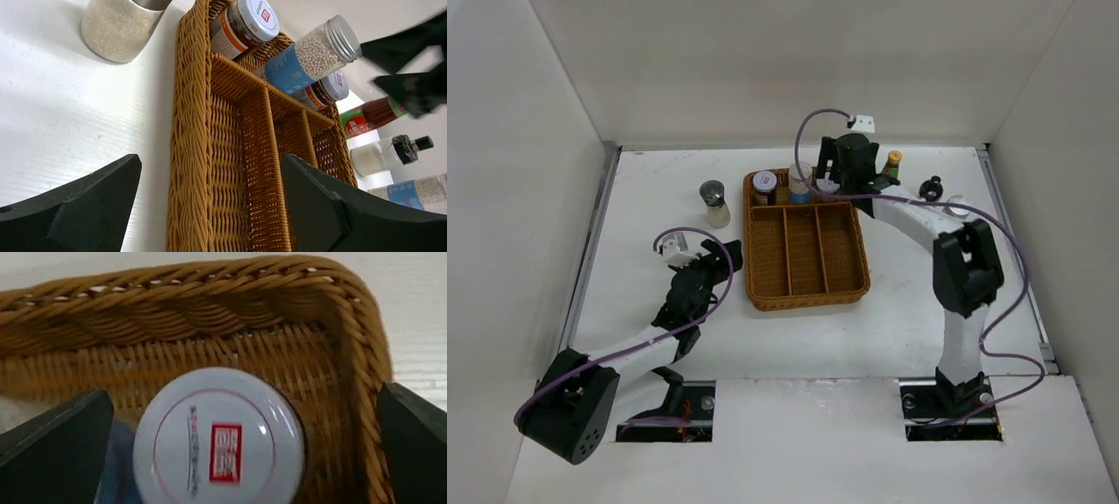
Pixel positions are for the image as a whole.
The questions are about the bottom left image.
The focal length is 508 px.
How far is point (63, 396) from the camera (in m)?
0.291
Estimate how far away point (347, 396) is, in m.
0.266
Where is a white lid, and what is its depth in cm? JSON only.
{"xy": [218, 454], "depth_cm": 17.6}
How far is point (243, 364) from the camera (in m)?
0.278
